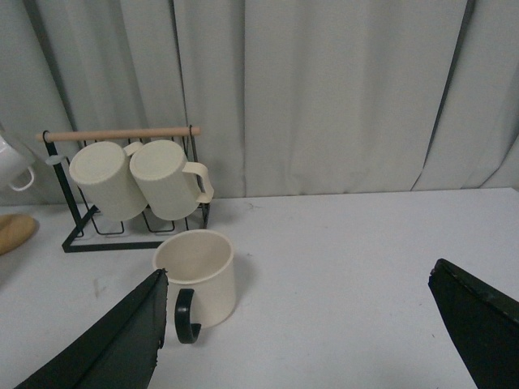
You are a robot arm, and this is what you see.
The Euclidean distance from the gripper fingertips to the cup near (195,257) is 35.7 centimeters.
